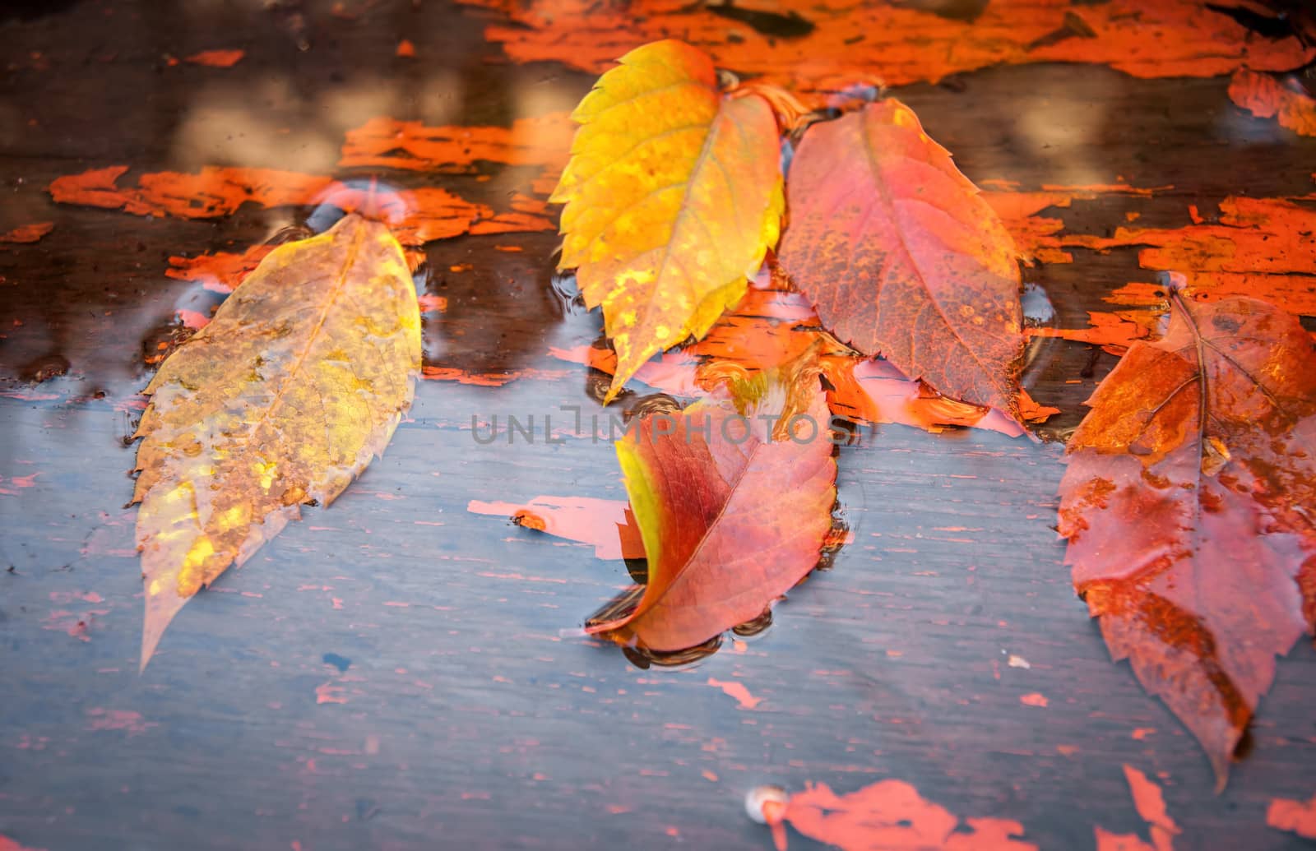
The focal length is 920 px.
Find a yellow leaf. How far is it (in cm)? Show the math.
Location: (271, 405)
Endpoints: (145, 666), (390, 236)
Apparent size = sqrt((390 - 145)^2 + (666 - 236)^2) = 495 px
True size ≈ 8.7 cm
Depth = focal length * true size / apparent size = 920 * 8.7 / 495 = 16.2 cm
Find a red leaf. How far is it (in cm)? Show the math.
Location: (905, 256)
Endpoints: (817, 124), (1012, 413)
Apparent size = sqrt((1012 - 817)^2 + (413 - 124)^2) = 349 px
True size ≈ 6.3 cm
Depth = focal length * true size / apparent size = 920 * 6.3 / 349 = 16.6 cm
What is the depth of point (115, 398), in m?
0.17
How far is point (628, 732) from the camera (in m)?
0.15
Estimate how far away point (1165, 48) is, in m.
0.19
